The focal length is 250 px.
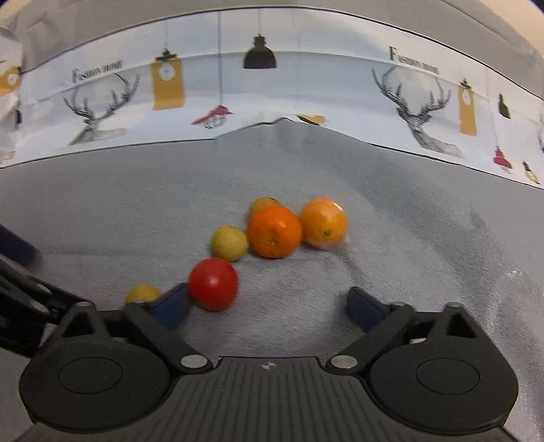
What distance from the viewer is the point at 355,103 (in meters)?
0.386

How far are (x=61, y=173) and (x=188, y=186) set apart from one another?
0.681 ft

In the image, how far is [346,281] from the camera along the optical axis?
0.155m

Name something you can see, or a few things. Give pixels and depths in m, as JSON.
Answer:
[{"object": "white printed cloth", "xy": [102, 102], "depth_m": 0.369}, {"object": "red fruit", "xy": [213, 284], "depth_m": 0.130}, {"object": "small yellow fruit", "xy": [264, 204], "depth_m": 0.188}]

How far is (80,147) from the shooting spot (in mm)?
306

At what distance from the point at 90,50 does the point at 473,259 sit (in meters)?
0.648

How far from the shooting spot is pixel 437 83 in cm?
35.7

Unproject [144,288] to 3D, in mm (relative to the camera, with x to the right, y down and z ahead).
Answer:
(-70, 34, 127)

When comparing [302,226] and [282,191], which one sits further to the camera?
[282,191]

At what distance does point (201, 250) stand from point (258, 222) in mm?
45

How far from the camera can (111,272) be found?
15.0 cm

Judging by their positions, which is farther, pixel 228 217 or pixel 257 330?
pixel 228 217

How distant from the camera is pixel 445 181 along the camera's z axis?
0.881 feet

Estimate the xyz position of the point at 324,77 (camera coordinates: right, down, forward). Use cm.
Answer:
(9.2, -25.4, 36.9)

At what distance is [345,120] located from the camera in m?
0.352

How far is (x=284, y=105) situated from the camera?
0.385m

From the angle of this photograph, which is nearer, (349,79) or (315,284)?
(315,284)

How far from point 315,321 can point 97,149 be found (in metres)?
0.365
